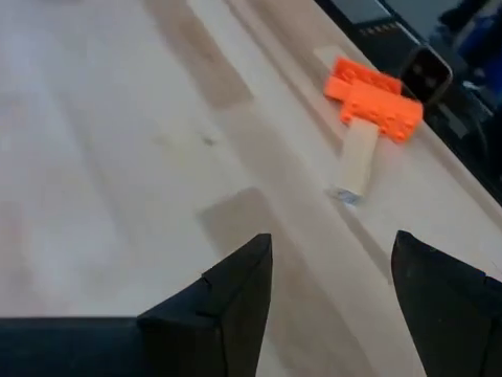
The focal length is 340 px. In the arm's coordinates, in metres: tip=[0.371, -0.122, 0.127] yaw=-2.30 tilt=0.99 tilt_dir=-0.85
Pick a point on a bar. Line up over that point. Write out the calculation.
Bar: at (357, 165)
Going straight down, the gripper lands at: (283, 335)
Error right in the image ≈ 0.054 m
Error up in the image ≈ 0.126 m
Image right, in the arm's axes = (cos(yaw), sin(yaw)) = (cos(-2.30), sin(-2.30)) = (-0.666, -0.746)
Image up, in the arm's axes = (-sin(yaw), cos(yaw)) = (0.746, -0.666)
Move = error right · image right + error up · image up = 0.054 · (-0.666, -0.746) + 0.126 · (0.746, -0.666) = (0.058, -0.124) m
Target = tip + move = (0.371, -0.122) + (0.058, -0.124) = (0.429, -0.246) m
Distance to move = √(0.058² + (-0.124)²) = 0.137 m
Lined up to begin with (within 0.02 m)? 0.137 ≥ 0.02, so no
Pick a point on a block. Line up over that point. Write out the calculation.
Block: at (373, 96)
Going straight down, the gripper lands at: (283, 335)
Error right in the image ≈ 0.067 m
Error up in the image ≈ 0.183 m
Image right, in the arm's axes = (cos(yaw), sin(yaw)) = (cos(-2.30), sin(-2.30)) = (-0.666, -0.746)
Image up, in the arm's axes = (-sin(yaw), cos(yaw)) = (0.746, -0.666)
Move = error right · image right + error up · image up = 0.067 · (-0.666, -0.746) + 0.183 · (0.746, -0.666) = (0.092, -0.172) m
Target = tip + move = (0.371, -0.122) + (0.092, -0.172) = (0.463, -0.294) m
Distance to move = √(0.092² + (-0.172)²) = 0.195 m
Lined up to begin with (within 0.02 m)? 0.195 ≥ 0.02, so no
